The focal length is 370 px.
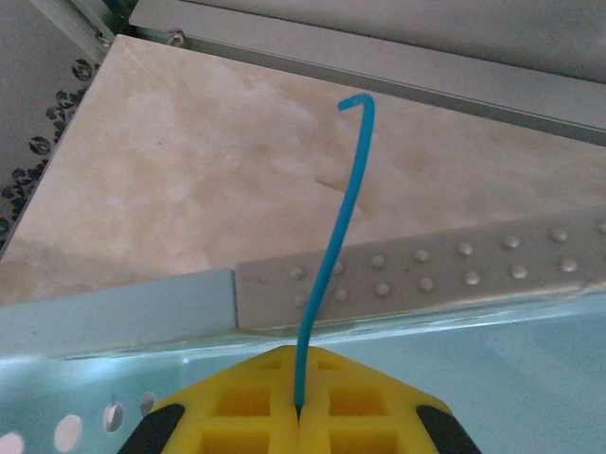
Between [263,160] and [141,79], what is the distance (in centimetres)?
8.3

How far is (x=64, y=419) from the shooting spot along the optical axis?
0.090m

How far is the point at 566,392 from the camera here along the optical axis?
11.3 cm

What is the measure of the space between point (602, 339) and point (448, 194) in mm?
66

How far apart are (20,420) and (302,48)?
18.1 centimetres

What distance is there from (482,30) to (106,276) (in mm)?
196

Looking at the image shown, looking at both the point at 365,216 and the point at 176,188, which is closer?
the point at 365,216

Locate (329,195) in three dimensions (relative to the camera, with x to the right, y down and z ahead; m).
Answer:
(0.013, -0.014, 0.151)

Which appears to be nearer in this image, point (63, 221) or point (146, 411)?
point (146, 411)

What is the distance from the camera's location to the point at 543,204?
0.434 ft

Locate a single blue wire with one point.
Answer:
[340,208]

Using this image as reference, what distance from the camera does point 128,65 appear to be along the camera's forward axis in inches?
7.50

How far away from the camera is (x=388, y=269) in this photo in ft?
0.183

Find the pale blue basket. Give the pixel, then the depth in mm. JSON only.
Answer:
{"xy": [114, 312], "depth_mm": 65}

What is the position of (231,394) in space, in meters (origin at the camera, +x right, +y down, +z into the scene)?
(-0.013, 0.032, 0.071)

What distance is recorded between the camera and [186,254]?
15.8cm

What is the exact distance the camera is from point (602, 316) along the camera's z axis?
0.115 meters

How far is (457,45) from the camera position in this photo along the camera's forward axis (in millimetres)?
170

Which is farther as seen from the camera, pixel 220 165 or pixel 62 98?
pixel 62 98
